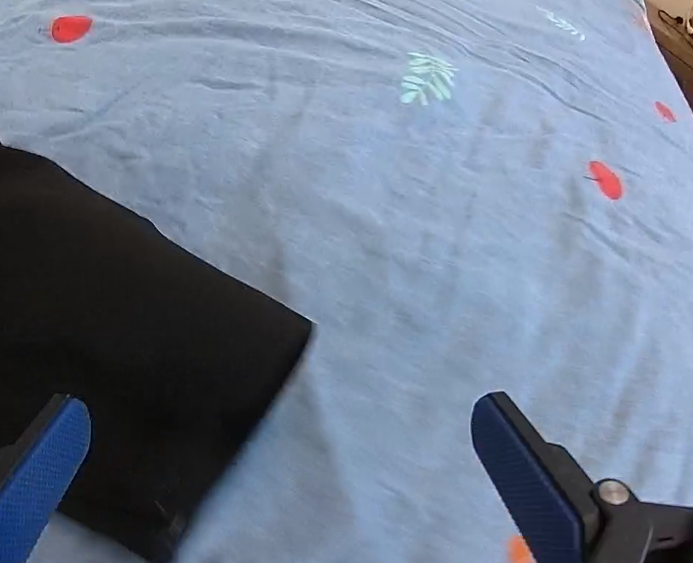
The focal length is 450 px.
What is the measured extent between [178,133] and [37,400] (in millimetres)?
200

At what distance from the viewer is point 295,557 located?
0.181 metres

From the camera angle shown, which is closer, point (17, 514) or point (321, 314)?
point (17, 514)

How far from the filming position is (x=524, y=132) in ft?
1.176

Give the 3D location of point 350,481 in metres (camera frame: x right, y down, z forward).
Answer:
(0.004, 0.096, 0.203)

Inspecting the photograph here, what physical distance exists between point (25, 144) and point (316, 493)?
0.297 meters

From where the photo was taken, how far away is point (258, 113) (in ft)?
0.984

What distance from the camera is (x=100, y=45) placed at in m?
0.312

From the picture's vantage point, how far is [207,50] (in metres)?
0.328

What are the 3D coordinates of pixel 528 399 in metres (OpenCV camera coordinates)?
(0.106, 0.068, 0.240)

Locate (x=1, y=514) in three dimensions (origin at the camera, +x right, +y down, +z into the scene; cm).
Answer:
(-6.0, 4.4, 5.5)

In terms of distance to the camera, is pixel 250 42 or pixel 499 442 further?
pixel 250 42

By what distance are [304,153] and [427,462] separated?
0.204 meters

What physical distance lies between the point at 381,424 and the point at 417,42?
0.353 meters

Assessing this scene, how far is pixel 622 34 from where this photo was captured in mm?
608

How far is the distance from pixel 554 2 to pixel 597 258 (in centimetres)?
53.2

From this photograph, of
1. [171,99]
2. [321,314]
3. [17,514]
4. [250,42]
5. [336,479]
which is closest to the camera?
[17,514]

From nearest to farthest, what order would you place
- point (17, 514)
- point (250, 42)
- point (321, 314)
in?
point (17, 514), point (321, 314), point (250, 42)

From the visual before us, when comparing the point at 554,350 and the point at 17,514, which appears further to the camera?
the point at 554,350

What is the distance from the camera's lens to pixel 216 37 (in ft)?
1.106

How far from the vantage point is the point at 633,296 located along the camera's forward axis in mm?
296

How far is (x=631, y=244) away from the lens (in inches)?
12.67

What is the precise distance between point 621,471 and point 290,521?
20.6cm
